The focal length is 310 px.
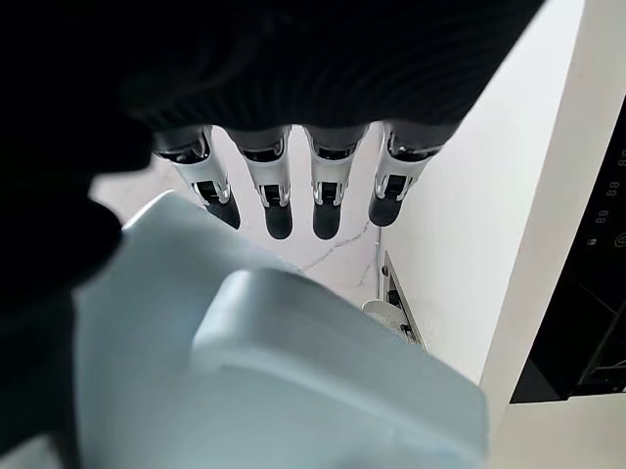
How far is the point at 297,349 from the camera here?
0.10 metres

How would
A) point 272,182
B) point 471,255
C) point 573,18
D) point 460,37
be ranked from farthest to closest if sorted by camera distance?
point 471,255, point 573,18, point 272,182, point 460,37

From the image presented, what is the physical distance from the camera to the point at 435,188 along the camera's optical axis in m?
0.46

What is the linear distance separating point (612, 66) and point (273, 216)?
245 millimetres

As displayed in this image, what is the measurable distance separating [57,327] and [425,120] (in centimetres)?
9.3

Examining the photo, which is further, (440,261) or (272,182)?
(440,261)

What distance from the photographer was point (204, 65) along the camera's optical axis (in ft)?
0.17

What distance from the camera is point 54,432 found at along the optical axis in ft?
0.28

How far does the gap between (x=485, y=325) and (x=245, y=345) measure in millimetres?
333

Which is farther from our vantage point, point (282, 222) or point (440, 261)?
point (440, 261)

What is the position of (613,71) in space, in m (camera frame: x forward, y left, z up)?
(0.199, -0.209, 0.118)

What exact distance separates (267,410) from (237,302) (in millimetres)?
38

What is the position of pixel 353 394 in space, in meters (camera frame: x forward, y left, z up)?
(0.105, -0.019, -0.049)

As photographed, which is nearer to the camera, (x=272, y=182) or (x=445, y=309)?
(x=272, y=182)

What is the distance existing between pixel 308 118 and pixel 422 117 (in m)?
0.03

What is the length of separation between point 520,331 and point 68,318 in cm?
39.0

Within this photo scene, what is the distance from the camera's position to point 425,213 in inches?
19.95

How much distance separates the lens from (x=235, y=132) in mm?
84

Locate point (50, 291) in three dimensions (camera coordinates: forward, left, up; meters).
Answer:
(0.065, 0.052, -0.009)

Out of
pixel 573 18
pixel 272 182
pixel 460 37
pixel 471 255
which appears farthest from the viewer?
pixel 471 255

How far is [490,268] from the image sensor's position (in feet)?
1.04

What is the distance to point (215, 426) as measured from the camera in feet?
0.33

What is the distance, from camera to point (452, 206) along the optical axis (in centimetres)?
39.8
